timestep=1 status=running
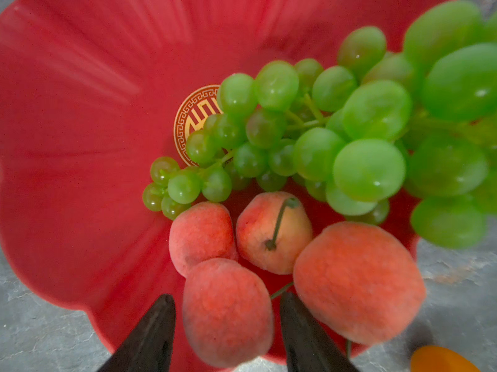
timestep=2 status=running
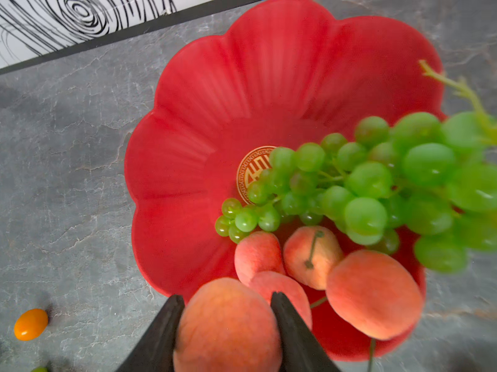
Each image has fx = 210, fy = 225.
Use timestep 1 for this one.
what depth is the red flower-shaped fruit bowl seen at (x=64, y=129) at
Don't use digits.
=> twelve centimetres
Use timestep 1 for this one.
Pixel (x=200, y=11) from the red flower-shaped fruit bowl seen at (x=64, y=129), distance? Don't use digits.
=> twelve centimetres
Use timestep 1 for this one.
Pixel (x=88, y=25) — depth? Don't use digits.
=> twelve centimetres
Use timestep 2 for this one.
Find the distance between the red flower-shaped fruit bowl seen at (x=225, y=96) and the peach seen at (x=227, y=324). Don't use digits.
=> nineteen centimetres
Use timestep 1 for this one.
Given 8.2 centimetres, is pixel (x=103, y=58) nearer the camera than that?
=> no
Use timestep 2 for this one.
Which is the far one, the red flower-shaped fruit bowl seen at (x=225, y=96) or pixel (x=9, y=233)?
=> pixel (x=9, y=233)
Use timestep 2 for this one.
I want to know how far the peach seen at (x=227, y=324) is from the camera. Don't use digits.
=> seven centimetres
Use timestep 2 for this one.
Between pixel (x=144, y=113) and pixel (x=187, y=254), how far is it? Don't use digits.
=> eighteen centimetres
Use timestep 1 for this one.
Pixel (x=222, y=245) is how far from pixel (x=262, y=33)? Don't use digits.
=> thirteen centimetres
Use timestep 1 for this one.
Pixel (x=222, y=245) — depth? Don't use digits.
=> eleven centimetres
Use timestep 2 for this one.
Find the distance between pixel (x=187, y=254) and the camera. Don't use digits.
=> nineteen centimetres
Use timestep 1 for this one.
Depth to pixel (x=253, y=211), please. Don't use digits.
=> eleven centimetres
